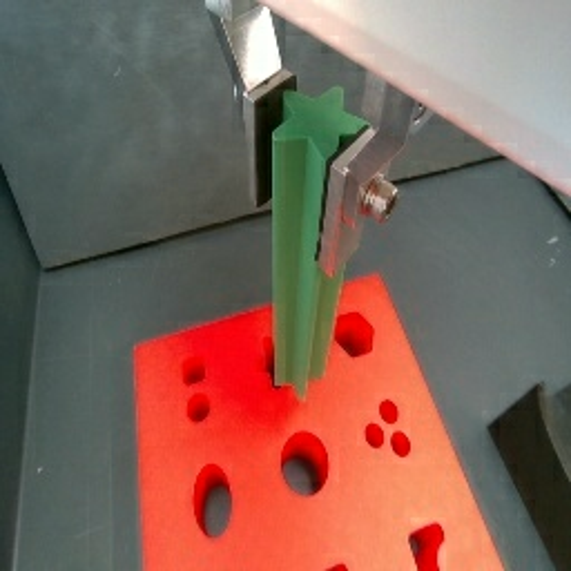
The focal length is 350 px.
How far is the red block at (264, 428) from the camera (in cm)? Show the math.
Physical span ~ 23.4 cm
Edge pixels: (140, 432), (441, 423)
Apparent span = sqrt((441 - 140)**2 + (432 - 423)**2) = 301 px
Depth = focal length * physical span / apparent span = 350 * 23.4 / 301 = 27.2 cm
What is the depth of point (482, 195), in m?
0.469
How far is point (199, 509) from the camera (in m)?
0.264
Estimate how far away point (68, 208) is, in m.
0.376
